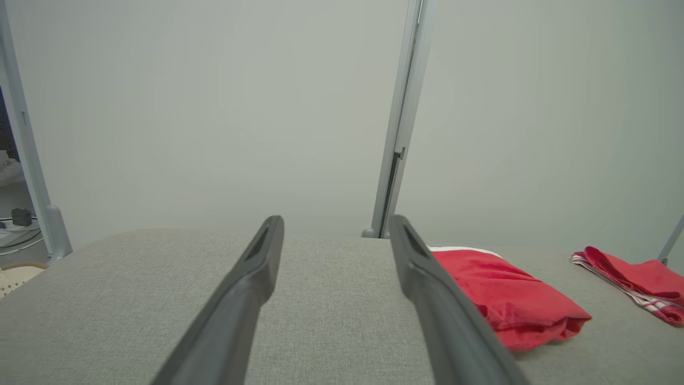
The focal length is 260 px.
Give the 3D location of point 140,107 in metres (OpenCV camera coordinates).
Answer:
(-0.522, -0.251, 0.658)

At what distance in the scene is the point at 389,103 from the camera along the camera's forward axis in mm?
706

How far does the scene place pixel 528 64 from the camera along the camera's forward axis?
2.211 ft

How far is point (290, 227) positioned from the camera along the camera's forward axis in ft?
2.67

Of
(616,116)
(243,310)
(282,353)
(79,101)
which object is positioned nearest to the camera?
(243,310)

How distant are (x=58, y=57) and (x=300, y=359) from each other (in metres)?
0.90

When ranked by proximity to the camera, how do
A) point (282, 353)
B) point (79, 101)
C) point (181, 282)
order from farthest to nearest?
point (79, 101) → point (181, 282) → point (282, 353)

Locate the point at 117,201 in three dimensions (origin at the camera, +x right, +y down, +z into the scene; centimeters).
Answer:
(-65.8, -0.9, 74.5)

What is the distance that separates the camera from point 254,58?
2.101 feet

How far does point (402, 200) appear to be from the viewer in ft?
2.62

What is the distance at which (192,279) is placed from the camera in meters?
0.33

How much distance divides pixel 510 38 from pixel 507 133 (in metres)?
0.24

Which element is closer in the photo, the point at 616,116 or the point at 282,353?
the point at 282,353

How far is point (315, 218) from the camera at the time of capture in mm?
816

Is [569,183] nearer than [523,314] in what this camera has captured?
No

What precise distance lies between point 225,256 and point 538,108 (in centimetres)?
86.3

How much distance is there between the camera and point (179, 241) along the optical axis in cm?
42.7

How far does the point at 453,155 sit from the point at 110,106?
92.9 centimetres

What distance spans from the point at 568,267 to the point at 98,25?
45.10 inches

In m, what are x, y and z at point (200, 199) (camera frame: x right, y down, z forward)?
(-0.417, -0.016, 0.762)

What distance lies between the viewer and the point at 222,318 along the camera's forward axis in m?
0.06

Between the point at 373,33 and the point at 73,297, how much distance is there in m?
0.75

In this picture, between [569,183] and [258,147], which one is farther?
[569,183]
